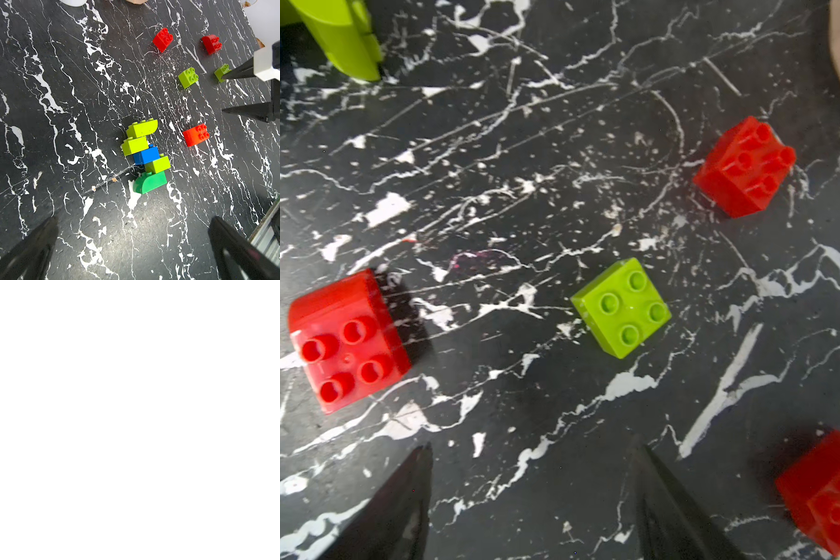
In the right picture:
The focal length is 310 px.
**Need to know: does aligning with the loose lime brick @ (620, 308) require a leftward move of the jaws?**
no

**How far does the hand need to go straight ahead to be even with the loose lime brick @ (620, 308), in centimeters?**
6.1cm

